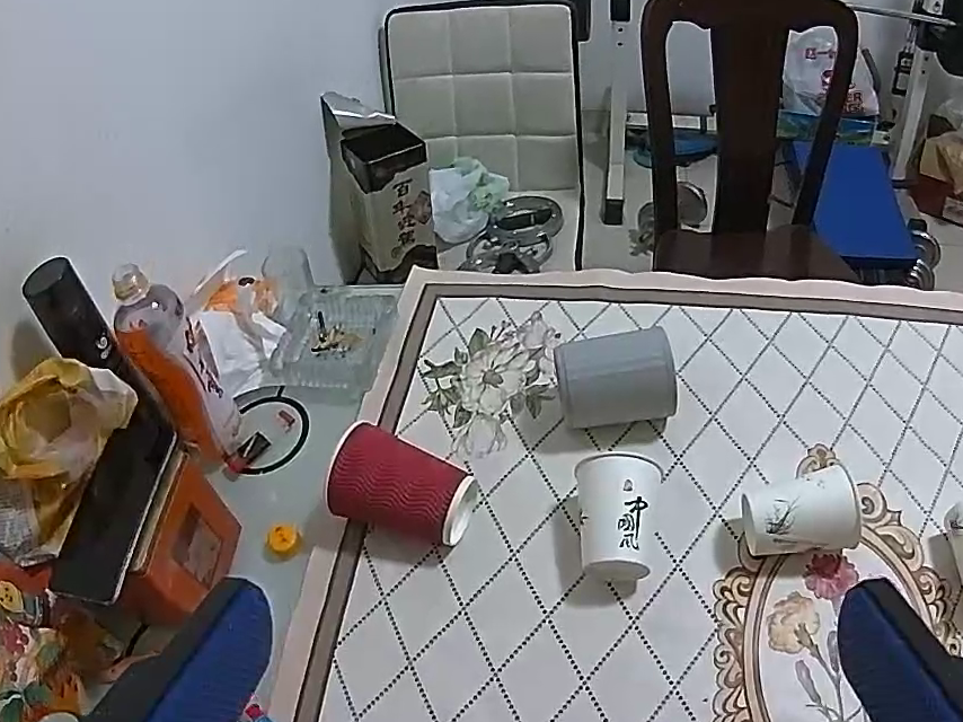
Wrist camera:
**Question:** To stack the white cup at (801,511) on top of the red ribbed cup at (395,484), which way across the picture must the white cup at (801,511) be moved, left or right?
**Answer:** left

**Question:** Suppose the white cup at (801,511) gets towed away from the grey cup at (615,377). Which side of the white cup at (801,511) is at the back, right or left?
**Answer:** left

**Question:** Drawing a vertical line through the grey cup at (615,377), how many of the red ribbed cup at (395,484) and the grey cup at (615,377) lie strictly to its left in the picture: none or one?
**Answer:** one

